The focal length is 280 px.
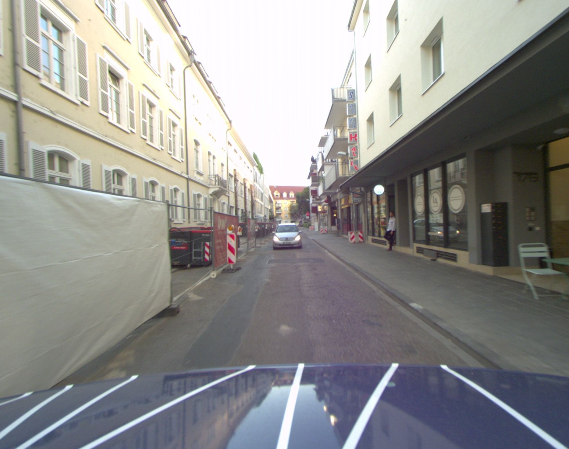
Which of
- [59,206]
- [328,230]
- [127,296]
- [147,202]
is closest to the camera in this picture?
[59,206]

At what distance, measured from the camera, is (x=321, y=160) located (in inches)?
1086

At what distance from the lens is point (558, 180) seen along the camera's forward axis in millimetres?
6067

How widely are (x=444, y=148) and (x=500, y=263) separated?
3374 millimetres

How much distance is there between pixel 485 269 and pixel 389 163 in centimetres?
443

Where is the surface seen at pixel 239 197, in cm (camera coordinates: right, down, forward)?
(-611, -367, 3859)

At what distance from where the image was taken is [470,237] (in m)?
6.92

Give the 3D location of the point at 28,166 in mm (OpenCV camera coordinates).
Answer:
(-6725, -1510, 7773)

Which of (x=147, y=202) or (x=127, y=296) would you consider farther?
(x=147, y=202)

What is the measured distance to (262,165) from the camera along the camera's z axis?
69504 mm

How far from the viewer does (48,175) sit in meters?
8.70

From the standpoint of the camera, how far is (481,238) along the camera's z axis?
664cm

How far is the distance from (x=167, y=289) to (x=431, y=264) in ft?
25.9

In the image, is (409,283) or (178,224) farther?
(178,224)

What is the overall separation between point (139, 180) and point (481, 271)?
45.0 ft

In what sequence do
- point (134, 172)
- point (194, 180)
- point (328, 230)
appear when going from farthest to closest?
point (328, 230)
point (194, 180)
point (134, 172)

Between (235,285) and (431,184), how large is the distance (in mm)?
8166

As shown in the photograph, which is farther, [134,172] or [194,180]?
[194,180]

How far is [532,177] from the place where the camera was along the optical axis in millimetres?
6080

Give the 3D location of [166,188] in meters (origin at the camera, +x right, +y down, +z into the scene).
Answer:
(-6.59, -2.00, 16.11)

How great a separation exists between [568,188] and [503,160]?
152cm

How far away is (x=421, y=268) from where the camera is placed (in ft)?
27.6

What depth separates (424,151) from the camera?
776 cm
